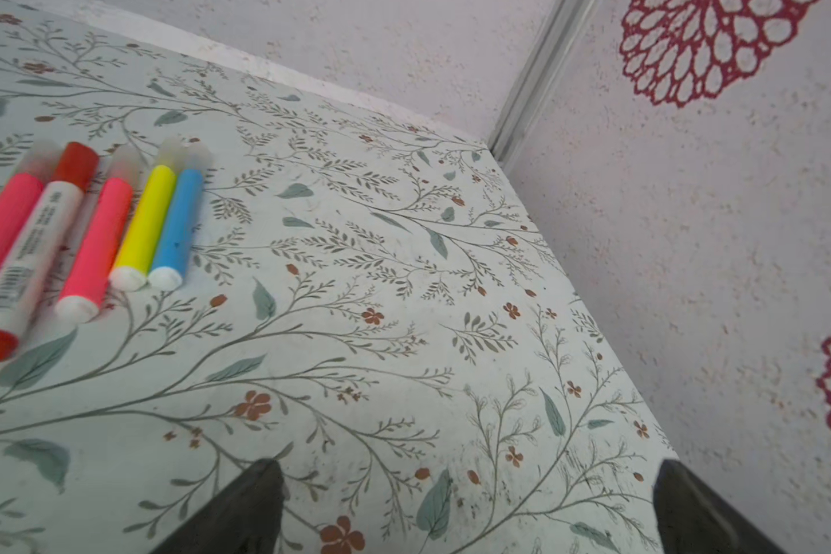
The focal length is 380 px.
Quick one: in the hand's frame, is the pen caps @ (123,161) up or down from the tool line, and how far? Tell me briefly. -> Shift 29 mm up.
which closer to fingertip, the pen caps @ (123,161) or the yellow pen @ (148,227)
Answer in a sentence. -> Of the pen caps @ (123,161) and the yellow pen @ (148,227), the fingers are closer to the yellow pen.
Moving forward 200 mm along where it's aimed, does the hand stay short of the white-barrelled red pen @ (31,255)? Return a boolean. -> false
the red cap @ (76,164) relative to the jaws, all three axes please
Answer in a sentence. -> I can touch the red cap @ (76,164) with my fingertips by moving 240 mm left, 32 mm up and 177 mm forward.
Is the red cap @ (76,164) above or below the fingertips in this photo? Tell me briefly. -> In the photo, the red cap @ (76,164) is above the fingertips.
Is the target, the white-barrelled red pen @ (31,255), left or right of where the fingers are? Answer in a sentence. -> Compared with the jaws, the white-barrelled red pen @ (31,255) is off to the left.
